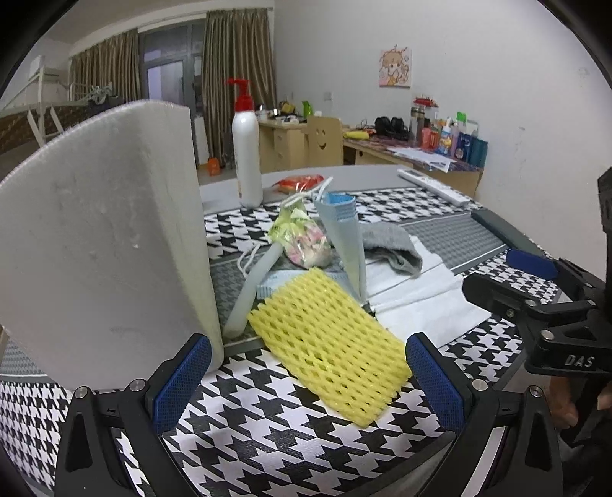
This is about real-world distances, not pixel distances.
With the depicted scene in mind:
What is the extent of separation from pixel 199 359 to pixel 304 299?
0.10 meters

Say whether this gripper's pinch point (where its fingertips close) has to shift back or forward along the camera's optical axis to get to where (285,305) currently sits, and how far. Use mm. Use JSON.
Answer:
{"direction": "forward", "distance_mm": 36}

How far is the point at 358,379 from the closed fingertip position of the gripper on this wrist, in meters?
0.05

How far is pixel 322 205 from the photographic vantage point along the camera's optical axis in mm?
152

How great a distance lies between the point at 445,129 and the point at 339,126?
554 mm

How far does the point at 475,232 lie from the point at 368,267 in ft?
0.77

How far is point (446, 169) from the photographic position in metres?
0.67

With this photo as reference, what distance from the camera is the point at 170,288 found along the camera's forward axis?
3.59 inches

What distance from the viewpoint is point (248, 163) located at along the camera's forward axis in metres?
0.30

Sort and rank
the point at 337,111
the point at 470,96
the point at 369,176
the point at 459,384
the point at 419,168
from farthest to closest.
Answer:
the point at 337,111
the point at 470,96
the point at 419,168
the point at 369,176
the point at 459,384

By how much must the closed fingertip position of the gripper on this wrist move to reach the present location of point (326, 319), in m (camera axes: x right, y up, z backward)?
(0.013, -0.003, -0.033)

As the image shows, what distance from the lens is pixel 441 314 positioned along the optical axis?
0.610 ft

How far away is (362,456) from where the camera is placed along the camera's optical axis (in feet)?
0.34

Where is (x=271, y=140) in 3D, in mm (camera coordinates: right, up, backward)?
(-361, 1211, -2027)

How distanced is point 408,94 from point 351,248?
149.7cm

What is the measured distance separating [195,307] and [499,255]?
38.0 cm

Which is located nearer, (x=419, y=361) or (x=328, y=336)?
(x=419, y=361)

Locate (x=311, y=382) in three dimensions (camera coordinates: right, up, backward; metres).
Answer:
(0.002, -0.073, -0.135)

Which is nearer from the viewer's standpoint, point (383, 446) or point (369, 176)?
point (383, 446)

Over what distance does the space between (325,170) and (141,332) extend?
49.7cm

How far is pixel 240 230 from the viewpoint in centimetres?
29.4

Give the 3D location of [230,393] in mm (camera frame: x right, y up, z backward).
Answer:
(-52, -85, -135)

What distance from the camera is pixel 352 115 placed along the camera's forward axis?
1.63 m

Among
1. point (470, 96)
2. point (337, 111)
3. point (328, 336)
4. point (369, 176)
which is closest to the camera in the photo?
point (328, 336)

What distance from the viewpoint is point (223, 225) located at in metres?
0.31

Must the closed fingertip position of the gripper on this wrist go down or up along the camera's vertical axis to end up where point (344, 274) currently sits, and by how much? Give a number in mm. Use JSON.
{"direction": "up", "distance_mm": 27}

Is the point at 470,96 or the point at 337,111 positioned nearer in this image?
the point at 470,96
